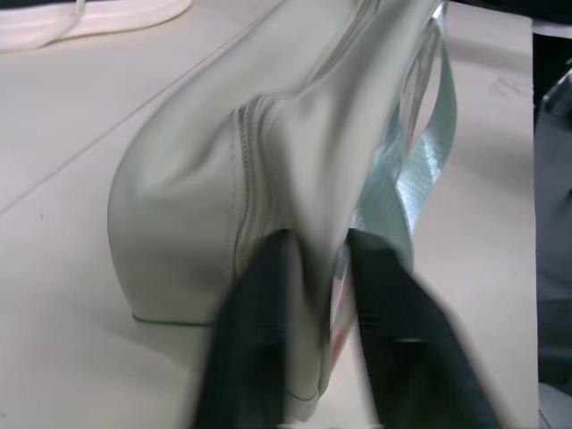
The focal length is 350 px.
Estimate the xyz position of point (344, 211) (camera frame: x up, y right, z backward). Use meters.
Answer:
(0.002, 0.015, -0.089)

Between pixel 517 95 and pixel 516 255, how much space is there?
26.7cm

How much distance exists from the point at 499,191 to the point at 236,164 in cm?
28.6

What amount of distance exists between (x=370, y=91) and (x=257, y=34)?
0.07m

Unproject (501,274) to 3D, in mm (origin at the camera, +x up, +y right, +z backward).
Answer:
(-41, 153, -248)

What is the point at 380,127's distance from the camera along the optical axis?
10.3cm

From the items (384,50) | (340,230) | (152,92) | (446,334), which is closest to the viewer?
(446,334)

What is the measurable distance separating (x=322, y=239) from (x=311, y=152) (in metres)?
0.02

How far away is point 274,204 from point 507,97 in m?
0.44

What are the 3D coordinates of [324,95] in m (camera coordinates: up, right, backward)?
(0.037, 0.011, -0.105)

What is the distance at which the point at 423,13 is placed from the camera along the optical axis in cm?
15.1

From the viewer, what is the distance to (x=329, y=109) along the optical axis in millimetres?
101

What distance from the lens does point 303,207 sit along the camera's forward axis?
89 millimetres

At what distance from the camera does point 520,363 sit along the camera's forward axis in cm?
20.7

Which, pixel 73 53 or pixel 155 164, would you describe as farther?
pixel 73 53

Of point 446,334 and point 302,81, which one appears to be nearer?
point 446,334

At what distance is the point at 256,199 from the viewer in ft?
0.33

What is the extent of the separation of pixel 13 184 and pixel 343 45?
10.78 inches

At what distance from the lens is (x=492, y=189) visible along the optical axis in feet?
1.01

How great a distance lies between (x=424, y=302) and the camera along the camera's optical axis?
0.229 ft

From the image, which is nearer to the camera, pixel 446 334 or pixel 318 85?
pixel 446 334

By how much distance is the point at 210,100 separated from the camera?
12.3 cm

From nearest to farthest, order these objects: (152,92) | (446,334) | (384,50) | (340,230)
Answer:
(446,334) → (340,230) → (384,50) → (152,92)
